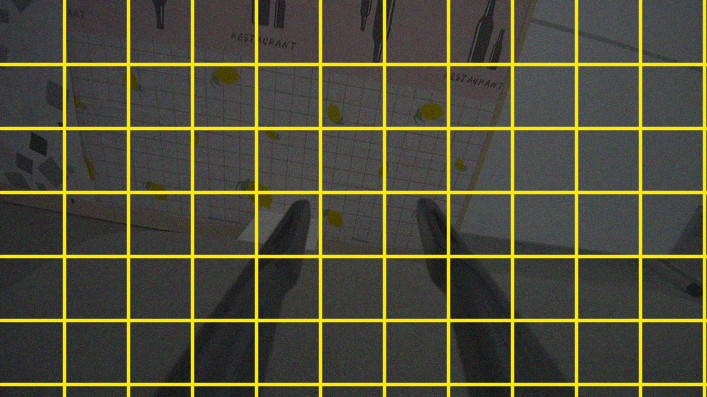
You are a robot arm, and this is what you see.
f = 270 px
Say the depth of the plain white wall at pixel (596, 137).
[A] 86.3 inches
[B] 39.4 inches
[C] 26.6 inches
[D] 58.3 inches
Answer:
B
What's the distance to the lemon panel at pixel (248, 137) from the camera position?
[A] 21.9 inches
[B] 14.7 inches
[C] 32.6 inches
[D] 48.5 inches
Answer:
C
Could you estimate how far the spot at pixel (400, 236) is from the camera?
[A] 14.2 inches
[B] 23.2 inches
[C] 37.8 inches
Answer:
C
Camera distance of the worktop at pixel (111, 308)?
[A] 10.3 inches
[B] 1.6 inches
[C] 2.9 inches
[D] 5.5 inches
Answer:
A
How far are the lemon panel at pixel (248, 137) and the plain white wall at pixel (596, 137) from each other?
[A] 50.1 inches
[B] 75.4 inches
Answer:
A
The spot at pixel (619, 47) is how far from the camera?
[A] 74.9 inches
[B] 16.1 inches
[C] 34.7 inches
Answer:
C
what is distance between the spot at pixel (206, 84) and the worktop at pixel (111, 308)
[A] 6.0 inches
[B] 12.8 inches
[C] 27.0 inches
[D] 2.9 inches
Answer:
C
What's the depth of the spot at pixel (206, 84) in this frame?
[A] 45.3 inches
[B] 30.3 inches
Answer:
B
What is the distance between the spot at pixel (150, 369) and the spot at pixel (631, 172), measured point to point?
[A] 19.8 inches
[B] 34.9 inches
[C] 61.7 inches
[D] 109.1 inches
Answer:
C
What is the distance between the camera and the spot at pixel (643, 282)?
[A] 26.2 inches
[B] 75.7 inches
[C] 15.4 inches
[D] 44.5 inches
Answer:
D
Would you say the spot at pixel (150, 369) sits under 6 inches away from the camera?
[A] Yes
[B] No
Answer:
B
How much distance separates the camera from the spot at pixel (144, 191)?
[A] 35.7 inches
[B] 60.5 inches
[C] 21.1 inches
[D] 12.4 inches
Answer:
A
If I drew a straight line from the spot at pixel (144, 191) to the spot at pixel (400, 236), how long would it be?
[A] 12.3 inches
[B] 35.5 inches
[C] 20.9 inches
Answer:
B
